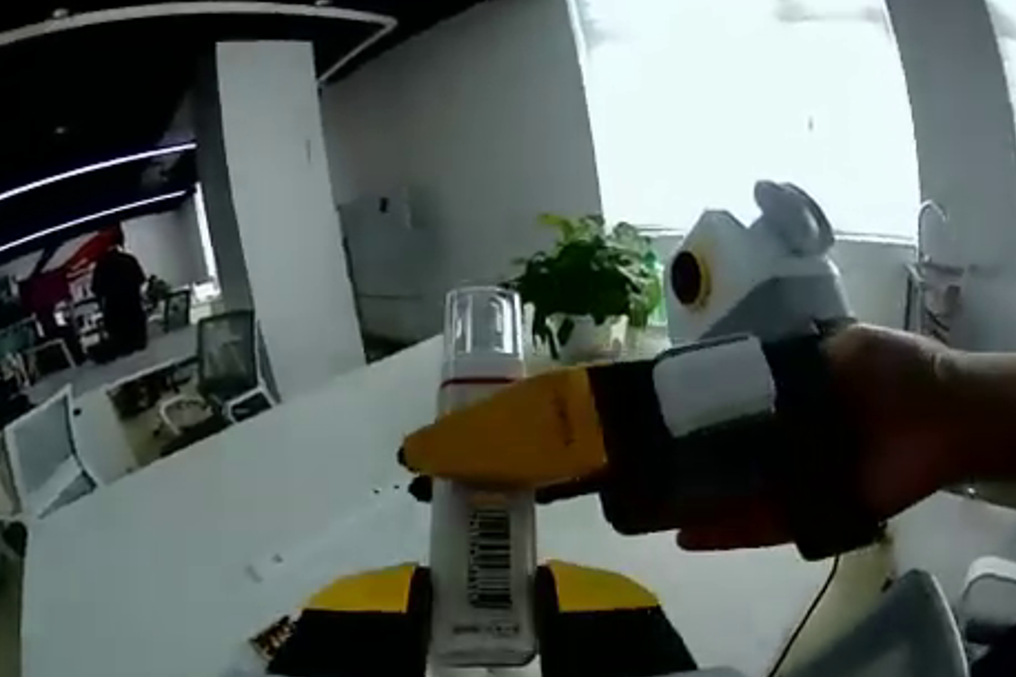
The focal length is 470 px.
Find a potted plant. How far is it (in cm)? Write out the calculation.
Location: (591, 287)
Endpoints: (528, 260), (646, 317)
Size in the image = sqrt((646 - 528)^2 + (317 - 260)^2) = 131 px
True size ≈ 31.9 cm
Depth = focal length * true size / size in the image = 470 * 31.9 / 131 = 114.5 cm
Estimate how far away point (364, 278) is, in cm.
388.8
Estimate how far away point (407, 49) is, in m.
2.969
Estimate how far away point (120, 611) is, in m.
0.454
